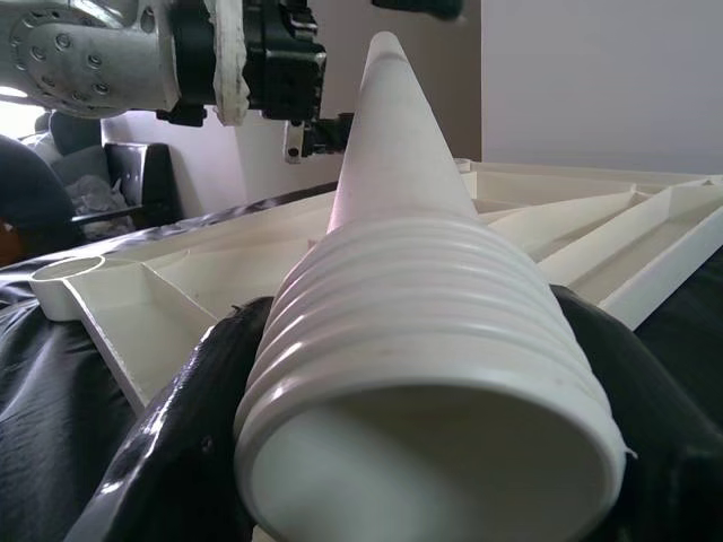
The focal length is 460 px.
[request] How far away from the viewer does point <546, 506> sit (mm)? Leave out the unit.
[reply] 61
[request] Quick one: depth of point <577, 509> (mm)? Leave out the unit.
[reply] 59
[request] Give me the range from the camera to point <232, 57>. I need it in mm. Leave out the unit.
[reply] 213
[request] Point <306, 488> further away than point <19, 477>?
[reply] no
[request] What's the camera's distance to point <475, 227> (mm)? Leave out the unit.
[reply] 68
[request] how far away is point <589, 329> from the camera in this shot
I need it in mm. Leave out the unit.
[reply] 71
